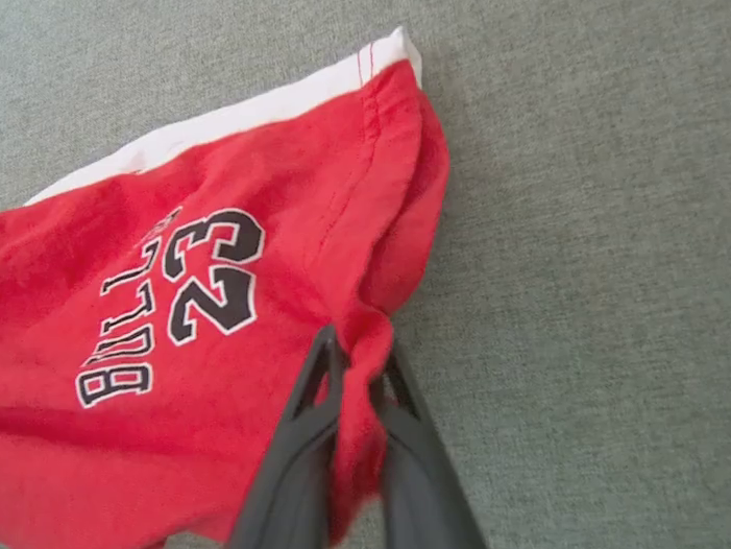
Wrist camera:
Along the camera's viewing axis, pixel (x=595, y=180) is 0.15 m out.
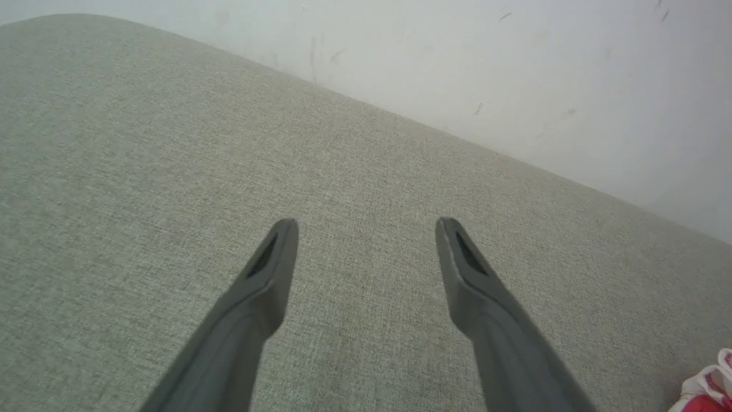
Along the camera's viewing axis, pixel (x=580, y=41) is 0.43 m out.
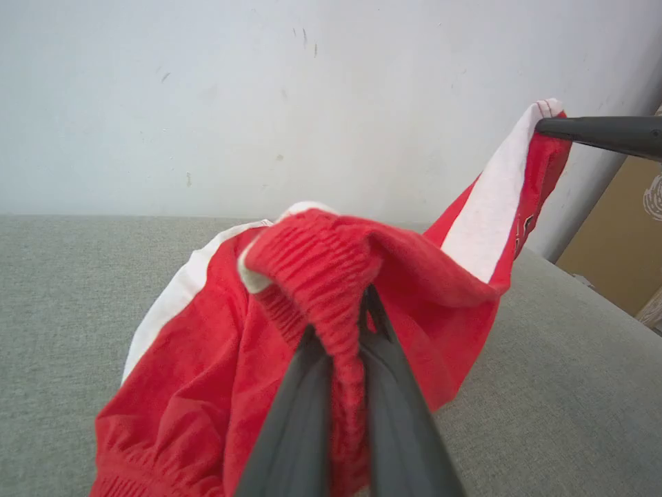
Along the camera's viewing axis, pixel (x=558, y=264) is 0.98 m out.
